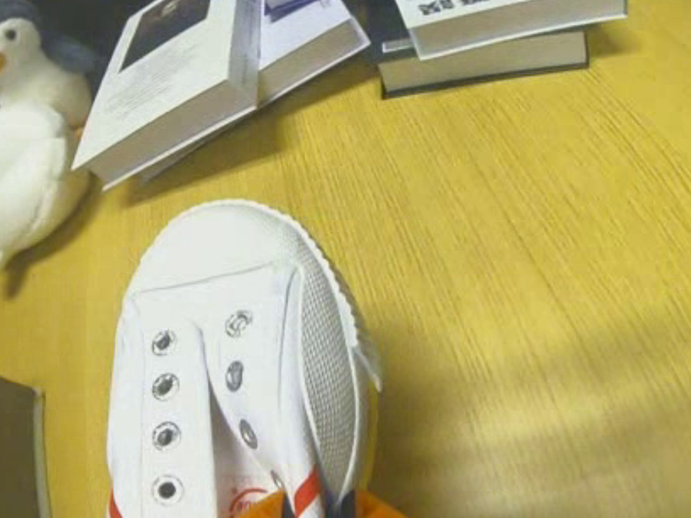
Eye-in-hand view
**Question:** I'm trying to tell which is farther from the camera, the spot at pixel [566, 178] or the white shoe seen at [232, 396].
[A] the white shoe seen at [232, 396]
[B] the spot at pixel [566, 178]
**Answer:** B

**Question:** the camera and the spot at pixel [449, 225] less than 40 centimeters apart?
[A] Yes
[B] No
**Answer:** A

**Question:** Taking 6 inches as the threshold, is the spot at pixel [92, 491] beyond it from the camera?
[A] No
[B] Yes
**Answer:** B

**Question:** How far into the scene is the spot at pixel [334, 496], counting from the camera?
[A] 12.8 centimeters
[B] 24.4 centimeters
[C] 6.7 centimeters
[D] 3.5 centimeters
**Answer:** A

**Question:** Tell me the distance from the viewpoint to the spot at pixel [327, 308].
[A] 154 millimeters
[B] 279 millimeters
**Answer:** A

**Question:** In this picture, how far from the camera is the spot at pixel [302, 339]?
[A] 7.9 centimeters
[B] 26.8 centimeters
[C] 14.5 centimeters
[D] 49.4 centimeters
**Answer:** C

